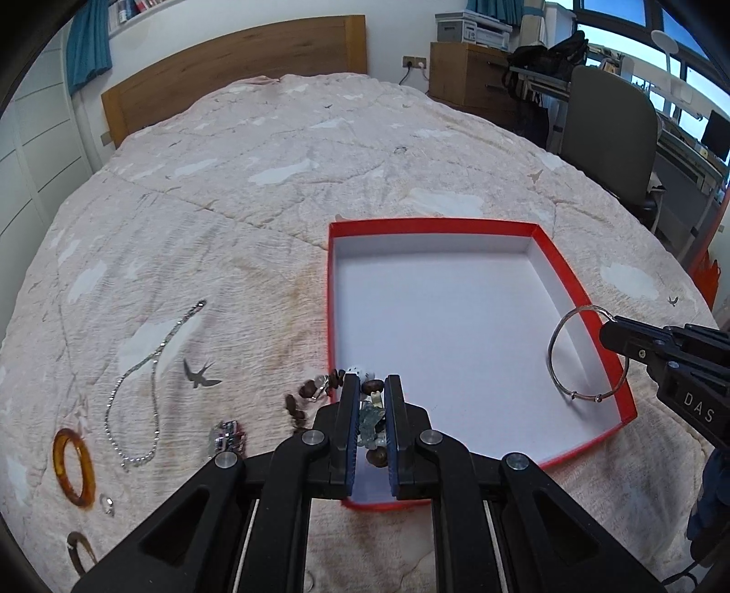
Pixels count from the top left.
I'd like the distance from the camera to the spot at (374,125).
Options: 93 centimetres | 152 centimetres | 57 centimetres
57 centimetres
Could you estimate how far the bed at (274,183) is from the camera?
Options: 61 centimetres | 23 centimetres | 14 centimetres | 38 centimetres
38 centimetres
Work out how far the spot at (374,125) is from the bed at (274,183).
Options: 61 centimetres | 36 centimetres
36 centimetres
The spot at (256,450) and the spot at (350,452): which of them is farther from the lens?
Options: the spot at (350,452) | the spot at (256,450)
the spot at (256,450)
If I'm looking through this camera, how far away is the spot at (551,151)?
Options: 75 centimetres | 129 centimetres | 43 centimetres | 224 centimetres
129 centimetres
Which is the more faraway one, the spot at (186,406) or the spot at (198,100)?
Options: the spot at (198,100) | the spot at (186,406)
the spot at (198,100)
